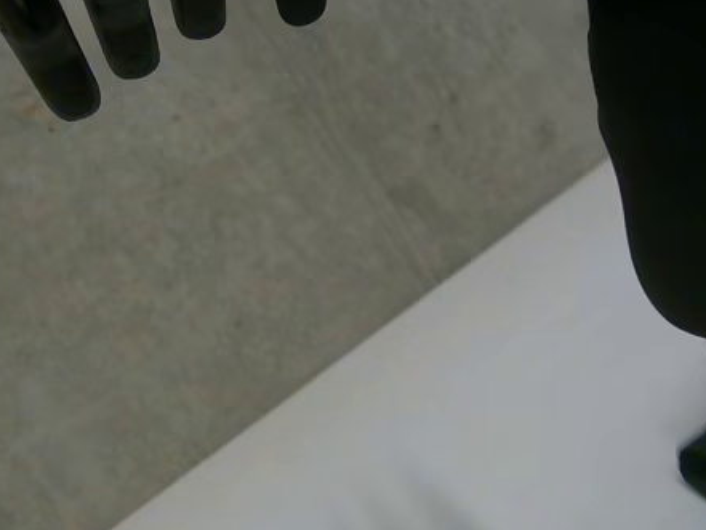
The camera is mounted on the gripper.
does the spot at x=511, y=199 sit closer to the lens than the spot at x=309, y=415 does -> no
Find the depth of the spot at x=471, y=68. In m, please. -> Maybe 0.721 m.
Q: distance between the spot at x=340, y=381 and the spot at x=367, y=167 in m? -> I get 0.237 m.
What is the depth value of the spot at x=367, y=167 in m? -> I'd say 0.701 m.
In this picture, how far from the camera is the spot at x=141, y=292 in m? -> 0.649 m.
